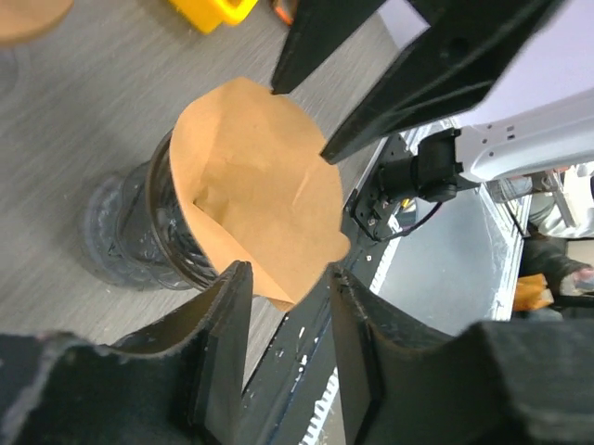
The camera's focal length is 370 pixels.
distance camera to the yellow tray at (205, 14): 36.9 cm
depth reading for the brown paper coffee filter at (261, 197): 22.1 cm
the yellow tray at (205, 14) left or right of hand: Left
TCP lateral offset to the brown paper coffee filter at (261, 197): 1.8 cm left
